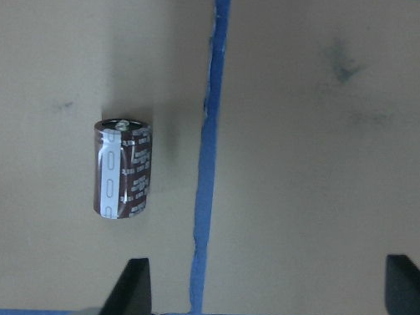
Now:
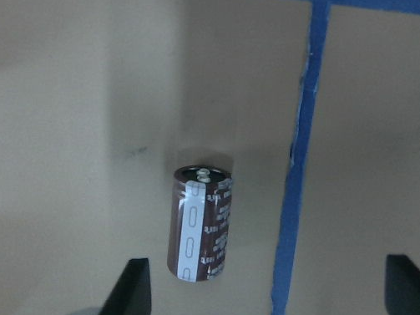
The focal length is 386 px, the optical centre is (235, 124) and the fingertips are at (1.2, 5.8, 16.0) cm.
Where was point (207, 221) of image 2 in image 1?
[124, 164]
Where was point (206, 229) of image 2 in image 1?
[123, 171]
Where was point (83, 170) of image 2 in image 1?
[13, 123]
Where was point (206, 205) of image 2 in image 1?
[122, 149]
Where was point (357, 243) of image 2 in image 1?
[268, 188]
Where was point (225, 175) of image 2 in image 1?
[142, 125]
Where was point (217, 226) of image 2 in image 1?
[134, 169]
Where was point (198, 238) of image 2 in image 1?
[117, 180]
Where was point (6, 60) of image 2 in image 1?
out of view
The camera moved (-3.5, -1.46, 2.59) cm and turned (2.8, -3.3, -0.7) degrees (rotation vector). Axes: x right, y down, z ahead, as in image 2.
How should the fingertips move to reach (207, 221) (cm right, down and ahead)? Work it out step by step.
Same point in image 1: (124, 164)
Lens distortion: small
With the camera's turn undone = (124, 164) rotated by (-2.8, 3.3, 0.7) degrees = (147, 181)
Shift in x = 147 − 207 = -60 px
Pixels from centre = 147 − 235 = -88 px
Depth = (focal length × move right − pixels from centre × move ahead) / shift = (386 × (-3.5) − (-88) × 2.59) / (-60) = (-1351 − (-227.92)) / (-60) = -1123.08 / (-60) = 18.7 cm
Right of the camera = (x − centre x) × depth / focal length = (207 − 235) × 18.7 / 386 = -1.4 cm
Down from the camera = (y − centre y) × depth / focal length = (221 − 124) × 18.7 / 386 = 4.7 cm
Offset = (right, down, depth) − fingertips = (-1.4, 4.7, 18.7) − (1.2, 5.8, 16.0) = (-2.6, -1.1, 2.7) cm
Is that point where the fingertips would close? no
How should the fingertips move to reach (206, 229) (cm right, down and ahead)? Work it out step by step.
Same point in image 1: (123, 171)
Lens distortion: small
With the camera's turn undone = (123, 171) rotated by (-2.8, 3.3, 0.7) degrees = (145, 188)
Shift in x = 145 − 206 = -61 px
Pixels from centre = 145 − 235 = -90 px
Depth = (focal length × move right − pixels from centre × move ahead) / shift = (386 × (-3.5) − (-90) × 2.59) / (-61) = (-1351 − (-233.1)) / (-61) = -1117.9 / (-61) = 18.3 cm
Right of the camera = (x − centre x) × depth / focal length = (206 − 235) × 18.3 / 386 = -1.4 cm
Down from the camera = (y − centre y) × depth / focal length = (229 − 124) × 18.3 / 386 = 5.0 cm
Offset = (right, down, depth) − fingertips = (-1.4, 5.0, 18.3) − (1.2, 5.8, 16.0) = (-2.6, -0.8, 2.3) cm
Is that point where the fingertips would close? no
